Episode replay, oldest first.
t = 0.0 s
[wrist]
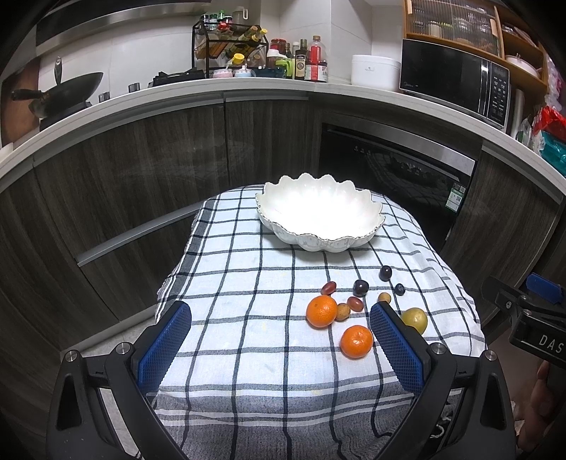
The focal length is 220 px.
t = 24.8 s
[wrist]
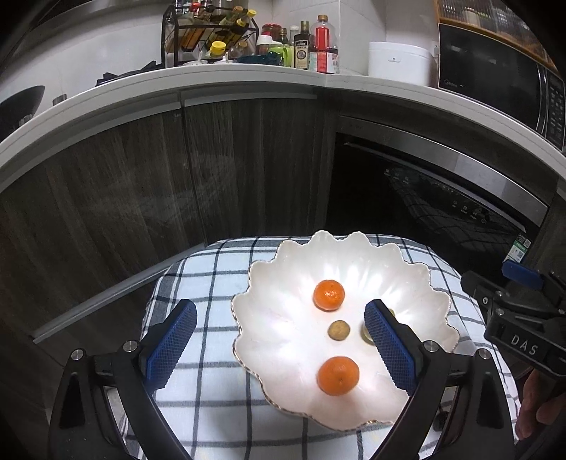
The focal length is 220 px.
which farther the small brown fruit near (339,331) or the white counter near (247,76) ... white counter
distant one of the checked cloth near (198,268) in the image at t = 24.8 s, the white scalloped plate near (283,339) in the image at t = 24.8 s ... checked cloth
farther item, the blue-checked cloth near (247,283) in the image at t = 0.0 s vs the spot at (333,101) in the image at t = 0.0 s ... spot at (333,101) in the image at t = 0.0 s
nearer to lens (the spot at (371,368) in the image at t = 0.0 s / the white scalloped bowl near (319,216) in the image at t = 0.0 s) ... spot at (371,368) in the image at t = 0.0 s
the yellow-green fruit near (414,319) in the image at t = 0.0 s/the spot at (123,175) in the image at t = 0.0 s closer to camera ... yellow-green fruit near (414,319) in the image at t = 0.0 s
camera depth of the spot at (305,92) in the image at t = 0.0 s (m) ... 0.693
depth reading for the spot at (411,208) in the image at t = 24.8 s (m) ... 0.469
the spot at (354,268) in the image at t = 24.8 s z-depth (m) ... 0.333
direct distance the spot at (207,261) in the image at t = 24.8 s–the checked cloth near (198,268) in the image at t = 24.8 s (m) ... 0.023
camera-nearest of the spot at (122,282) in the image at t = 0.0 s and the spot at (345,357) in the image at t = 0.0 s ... spot at (345,357) in the image at t = 0.0 s
